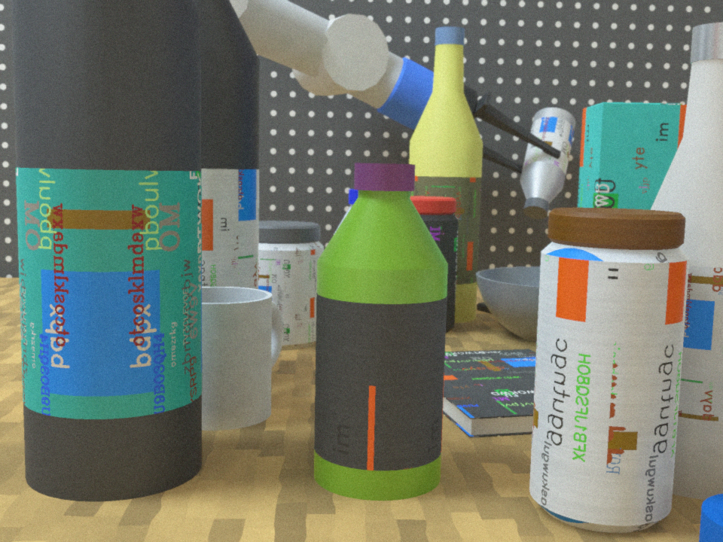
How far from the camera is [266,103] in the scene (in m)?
1.11

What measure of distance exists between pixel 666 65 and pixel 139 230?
94.7cm

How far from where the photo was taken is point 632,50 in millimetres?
1128

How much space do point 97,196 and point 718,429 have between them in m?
0.31

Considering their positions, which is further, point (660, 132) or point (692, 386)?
point (660, 132)

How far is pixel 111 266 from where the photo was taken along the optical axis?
0.38 m

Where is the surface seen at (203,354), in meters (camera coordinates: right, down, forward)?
(-0.093, 0.049, 0.493)

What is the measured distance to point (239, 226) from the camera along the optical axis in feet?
1.89

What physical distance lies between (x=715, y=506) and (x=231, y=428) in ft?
0.89

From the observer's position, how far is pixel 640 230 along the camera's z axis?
1.149 feet

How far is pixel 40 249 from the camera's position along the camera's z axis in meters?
0.38

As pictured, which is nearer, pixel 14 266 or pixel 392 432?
pixel 392 432

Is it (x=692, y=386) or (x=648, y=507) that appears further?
(x=692, y=386)

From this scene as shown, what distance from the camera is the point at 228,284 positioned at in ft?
1.89

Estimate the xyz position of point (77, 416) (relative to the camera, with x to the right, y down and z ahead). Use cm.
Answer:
(-13.2, 6.8, 38.7)

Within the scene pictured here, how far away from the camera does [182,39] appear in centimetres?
38.9

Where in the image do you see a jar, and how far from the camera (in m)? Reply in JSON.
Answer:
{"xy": [608, 366], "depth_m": 0.356}

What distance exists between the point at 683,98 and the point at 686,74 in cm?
3.2
